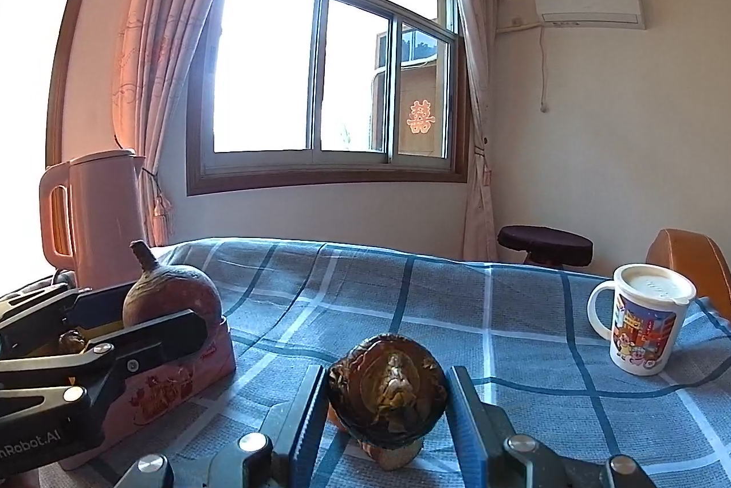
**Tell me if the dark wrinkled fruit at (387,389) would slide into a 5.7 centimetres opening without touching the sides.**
Yes.

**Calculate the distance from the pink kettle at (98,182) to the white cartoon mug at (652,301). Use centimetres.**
About 69.2 centimetres apart.

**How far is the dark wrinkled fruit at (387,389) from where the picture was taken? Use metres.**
It's 0.104 metres away.

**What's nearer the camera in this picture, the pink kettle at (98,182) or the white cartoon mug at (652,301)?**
That would be the white cartoon mug.

